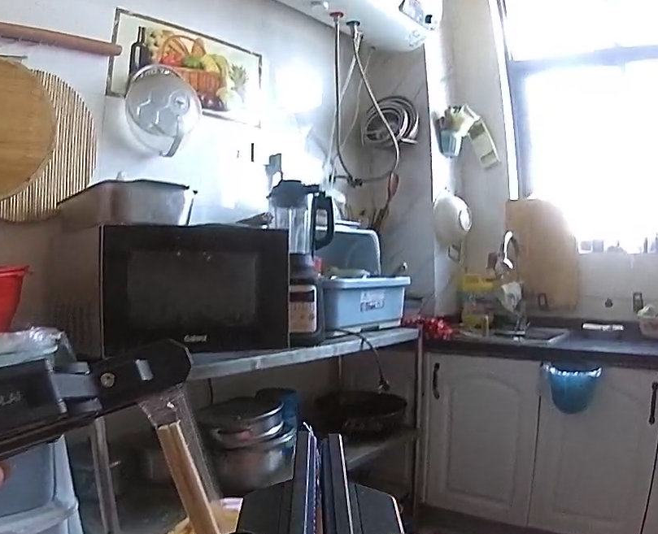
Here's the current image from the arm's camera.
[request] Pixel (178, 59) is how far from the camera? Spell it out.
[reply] One hundred forty-three centimetres.
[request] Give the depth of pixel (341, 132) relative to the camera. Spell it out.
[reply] Two hundred centimetres.
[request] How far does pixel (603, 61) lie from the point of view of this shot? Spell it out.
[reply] One hundred ninety-three centimetres.
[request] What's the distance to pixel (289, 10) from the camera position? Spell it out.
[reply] One hundred eighty-one centimetres.
